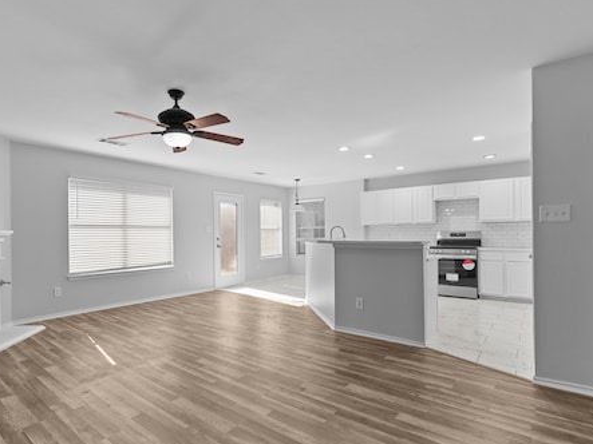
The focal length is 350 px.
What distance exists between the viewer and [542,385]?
288cm

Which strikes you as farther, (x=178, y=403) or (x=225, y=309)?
(x=225, y=309)

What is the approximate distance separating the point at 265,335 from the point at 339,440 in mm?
2147

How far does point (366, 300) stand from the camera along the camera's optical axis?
416 cm

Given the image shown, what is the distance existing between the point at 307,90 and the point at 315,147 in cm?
212

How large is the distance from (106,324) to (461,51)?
189 inches

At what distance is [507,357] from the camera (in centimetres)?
352

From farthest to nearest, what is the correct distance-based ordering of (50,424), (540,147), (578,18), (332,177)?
(332,177), (540,147), (578,18), (50,424)

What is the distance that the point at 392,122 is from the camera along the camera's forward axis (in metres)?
4.31

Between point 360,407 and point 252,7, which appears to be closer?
point 252,7

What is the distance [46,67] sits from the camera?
255cm

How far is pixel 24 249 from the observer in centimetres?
443

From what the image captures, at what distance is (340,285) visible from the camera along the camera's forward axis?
437 cm

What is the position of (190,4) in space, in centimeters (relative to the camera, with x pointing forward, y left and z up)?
(197, 60, 122)

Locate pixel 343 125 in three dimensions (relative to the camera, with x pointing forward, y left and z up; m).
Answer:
(4.34, -0.53, 1.15)

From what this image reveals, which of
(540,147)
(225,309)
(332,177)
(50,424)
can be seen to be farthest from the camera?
(332,177)

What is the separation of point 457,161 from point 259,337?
4.83 meters

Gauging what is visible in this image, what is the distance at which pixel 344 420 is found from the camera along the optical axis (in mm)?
2238

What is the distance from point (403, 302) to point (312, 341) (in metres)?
1.07

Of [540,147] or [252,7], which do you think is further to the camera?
[540,147]

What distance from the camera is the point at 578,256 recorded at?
2.82 metres

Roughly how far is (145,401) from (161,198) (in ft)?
14.8

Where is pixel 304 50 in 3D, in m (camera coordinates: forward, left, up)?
(2.56, -0.04, 1.21)
